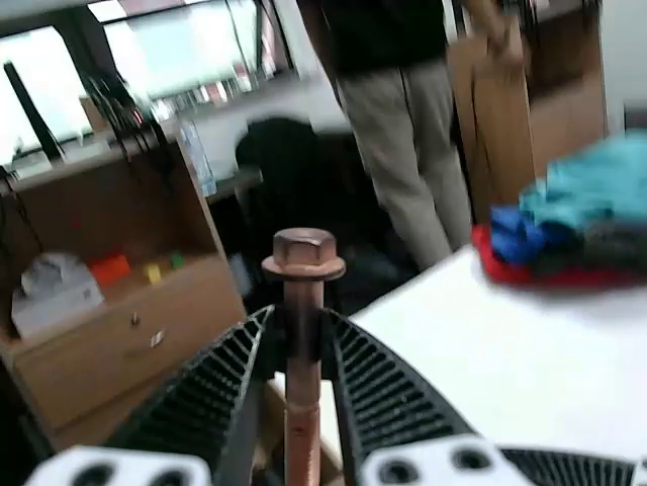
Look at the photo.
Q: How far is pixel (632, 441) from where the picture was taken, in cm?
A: I'd say 30.2cm.
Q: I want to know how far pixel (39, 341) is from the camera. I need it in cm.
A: 106.5cm or so.
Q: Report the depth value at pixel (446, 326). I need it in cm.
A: It's roughly 48.5cm from the lens.
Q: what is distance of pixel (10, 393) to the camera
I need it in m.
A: Close to 1.501m.
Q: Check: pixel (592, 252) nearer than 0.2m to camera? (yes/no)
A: no
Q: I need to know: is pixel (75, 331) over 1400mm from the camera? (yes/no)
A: no
